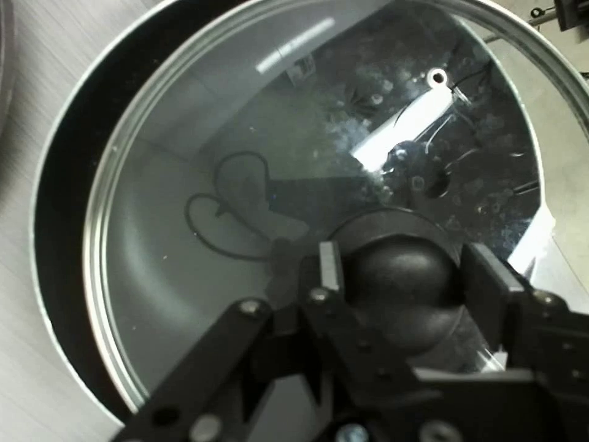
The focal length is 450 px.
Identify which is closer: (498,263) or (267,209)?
(498,263)

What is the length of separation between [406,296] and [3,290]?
0.820 ft

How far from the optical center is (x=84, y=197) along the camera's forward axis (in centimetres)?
22.1

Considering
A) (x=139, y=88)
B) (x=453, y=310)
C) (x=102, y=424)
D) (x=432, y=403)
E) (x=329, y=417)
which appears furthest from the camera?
(x=102, y=424)

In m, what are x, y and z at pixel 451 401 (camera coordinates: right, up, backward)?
(0.031, -0.036, -0.088)

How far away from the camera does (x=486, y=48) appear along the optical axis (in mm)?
214

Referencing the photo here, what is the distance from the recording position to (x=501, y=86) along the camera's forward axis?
216mm

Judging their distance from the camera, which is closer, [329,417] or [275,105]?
[329,417]

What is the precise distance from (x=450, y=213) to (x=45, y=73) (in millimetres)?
242

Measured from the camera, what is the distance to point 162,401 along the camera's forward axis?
0.294 ft

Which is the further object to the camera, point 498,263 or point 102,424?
point 102,424

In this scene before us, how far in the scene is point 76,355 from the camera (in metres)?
0.213

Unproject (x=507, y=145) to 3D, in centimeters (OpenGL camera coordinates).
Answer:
(10.7, 3.8, -22.2)

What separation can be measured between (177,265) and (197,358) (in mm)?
133

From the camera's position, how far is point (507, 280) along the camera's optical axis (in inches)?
5.24

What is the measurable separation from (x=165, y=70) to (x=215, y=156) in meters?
0.045

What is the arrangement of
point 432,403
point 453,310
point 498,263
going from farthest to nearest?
point 453,310
point 498,263
point 432,403

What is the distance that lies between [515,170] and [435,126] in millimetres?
50

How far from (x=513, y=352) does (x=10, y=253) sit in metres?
0.283

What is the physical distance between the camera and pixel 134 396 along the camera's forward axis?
22.0cm

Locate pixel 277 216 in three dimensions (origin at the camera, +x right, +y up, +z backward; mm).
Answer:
(-8, 2, -219)

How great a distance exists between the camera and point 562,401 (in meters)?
0.078

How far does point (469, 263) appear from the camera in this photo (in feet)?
0.511
